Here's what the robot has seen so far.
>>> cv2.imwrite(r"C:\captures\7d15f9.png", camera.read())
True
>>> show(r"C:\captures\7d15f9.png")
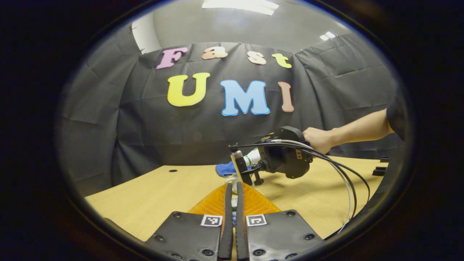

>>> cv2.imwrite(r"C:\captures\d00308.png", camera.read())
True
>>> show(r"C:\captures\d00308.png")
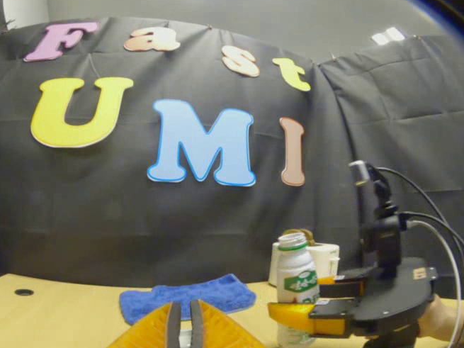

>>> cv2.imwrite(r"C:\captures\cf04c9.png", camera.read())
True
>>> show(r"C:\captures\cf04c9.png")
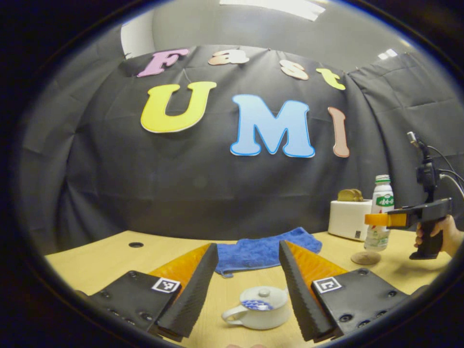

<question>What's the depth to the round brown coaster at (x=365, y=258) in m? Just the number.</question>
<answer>0.244</answer>
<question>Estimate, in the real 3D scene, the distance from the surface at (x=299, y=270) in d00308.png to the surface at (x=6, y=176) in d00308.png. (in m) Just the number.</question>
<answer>0.809</answer>
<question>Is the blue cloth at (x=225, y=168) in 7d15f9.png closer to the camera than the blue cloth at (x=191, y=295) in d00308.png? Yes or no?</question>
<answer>No.</answer>
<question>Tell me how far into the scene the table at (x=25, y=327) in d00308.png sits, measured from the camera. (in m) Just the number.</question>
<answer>0.190</answer>
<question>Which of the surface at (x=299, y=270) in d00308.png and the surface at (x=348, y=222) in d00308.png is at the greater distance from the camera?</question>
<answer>surface at (x=348, y=222) in d00308.png</answer>
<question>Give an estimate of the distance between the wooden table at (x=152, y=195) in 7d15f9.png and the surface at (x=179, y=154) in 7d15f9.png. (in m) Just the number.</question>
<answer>0.503</answer>
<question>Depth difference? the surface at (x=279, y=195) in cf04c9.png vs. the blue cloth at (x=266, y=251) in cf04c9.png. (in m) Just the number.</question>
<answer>0.190</answer>
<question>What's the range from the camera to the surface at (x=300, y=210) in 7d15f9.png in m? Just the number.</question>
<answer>0.190</answer>
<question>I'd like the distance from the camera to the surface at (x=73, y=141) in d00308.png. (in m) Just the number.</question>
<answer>0.563</answer>
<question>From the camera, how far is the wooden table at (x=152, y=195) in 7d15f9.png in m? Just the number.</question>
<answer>0.280</answer>
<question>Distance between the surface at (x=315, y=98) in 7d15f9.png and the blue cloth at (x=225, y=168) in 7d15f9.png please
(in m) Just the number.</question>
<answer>1.056</answer>
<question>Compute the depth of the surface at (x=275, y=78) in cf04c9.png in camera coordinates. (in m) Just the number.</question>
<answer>0.672</answer>
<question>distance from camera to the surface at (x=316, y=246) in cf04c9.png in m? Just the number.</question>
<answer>0.390</answer>
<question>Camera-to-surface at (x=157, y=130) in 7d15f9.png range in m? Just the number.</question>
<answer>0.734</answer>
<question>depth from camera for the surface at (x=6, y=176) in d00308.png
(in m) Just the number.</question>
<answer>0.451</answer>
